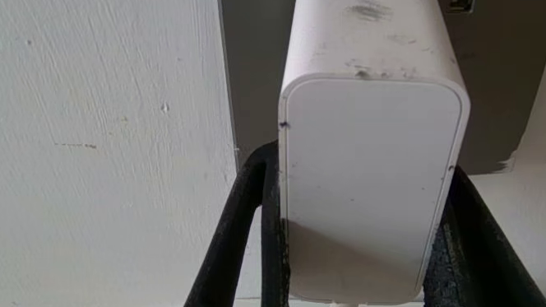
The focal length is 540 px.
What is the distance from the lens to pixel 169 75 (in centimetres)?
16.8

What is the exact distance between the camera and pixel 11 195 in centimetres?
20.0

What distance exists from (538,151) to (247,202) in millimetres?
131

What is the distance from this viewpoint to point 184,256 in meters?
0.22

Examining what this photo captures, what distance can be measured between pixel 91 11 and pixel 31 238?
10.3 cm

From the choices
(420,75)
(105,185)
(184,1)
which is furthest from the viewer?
(105,185)

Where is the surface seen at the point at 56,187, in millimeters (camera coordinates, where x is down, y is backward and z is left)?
(13, -197, 79)

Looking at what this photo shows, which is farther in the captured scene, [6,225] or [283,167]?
[6,225]

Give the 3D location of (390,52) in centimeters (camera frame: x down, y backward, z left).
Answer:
(-1.7, -8.8, -1.9)

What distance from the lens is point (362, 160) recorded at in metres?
0.09

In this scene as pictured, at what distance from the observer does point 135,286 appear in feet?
0.75

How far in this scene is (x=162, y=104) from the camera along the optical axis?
0.17 m

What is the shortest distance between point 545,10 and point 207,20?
94 millimetres

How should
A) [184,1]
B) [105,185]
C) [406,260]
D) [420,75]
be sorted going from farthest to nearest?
[105,185] > [184,1] > [406,260] > [420,75]

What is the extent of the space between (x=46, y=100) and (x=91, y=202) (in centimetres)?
4.4

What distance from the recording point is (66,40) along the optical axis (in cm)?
16.2

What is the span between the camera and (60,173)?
0.633 ft

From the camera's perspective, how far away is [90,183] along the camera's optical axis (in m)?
0.20

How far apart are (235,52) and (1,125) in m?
0.09

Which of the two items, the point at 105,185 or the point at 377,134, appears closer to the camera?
the point at 377,134

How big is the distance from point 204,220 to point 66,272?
0.07 metres

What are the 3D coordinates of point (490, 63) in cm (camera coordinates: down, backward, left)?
(-2.6, -15.3, -6.3)

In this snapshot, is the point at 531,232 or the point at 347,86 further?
the point at 531,232
